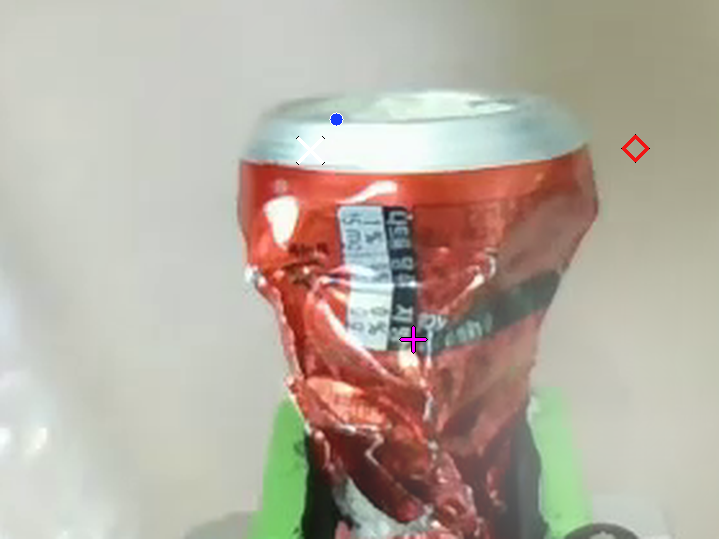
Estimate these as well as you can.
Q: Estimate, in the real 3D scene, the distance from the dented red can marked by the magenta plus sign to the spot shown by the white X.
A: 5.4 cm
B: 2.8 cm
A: B: 2.8 cm
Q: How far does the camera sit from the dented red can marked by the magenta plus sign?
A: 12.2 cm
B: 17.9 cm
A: A: 12.2 cm
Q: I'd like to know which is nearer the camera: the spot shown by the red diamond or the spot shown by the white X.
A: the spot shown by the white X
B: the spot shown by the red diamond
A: A: the spot shown by the white X
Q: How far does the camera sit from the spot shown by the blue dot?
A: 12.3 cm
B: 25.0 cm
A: A: 12.3 cm
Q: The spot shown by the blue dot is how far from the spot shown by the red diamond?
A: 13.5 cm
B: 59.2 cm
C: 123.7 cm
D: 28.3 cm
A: A: 13.5 cm
